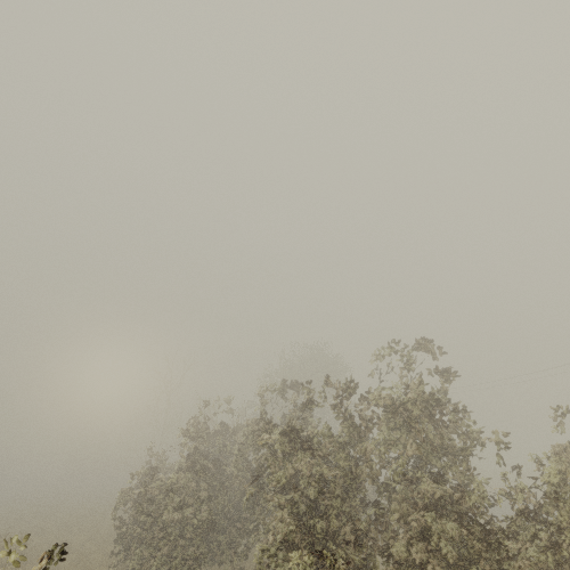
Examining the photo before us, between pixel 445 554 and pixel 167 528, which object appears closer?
pixel 445 554

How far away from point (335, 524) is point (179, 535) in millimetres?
7347

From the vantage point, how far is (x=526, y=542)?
23.8 ft

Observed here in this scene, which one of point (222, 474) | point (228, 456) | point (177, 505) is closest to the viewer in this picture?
point (177, 505)

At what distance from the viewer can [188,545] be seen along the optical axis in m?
13.2

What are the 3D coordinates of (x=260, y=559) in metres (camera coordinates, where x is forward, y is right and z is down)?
(8.21, -0.56, 6.42)

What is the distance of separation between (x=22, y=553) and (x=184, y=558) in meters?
10.6

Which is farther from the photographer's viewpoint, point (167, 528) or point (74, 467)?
point (74, 467)

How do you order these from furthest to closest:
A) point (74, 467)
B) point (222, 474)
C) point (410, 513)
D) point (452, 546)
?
point (74, 467) → point (222, 474) → point (410, 513) → point (452, 546)

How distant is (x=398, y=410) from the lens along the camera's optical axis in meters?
9.19

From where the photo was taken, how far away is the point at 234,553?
1202cm

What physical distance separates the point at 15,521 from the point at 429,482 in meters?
31.2

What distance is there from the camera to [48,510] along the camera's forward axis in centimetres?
3080

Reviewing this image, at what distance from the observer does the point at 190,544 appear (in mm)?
12983

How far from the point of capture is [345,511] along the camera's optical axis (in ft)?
28.5

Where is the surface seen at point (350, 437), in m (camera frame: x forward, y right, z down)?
(9.78, 1.78, 4.29)

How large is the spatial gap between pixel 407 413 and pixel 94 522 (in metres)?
26.6

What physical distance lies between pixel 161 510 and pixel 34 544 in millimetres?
13022

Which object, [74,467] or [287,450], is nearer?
[287,450]

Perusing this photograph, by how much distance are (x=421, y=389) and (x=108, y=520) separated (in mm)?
28232
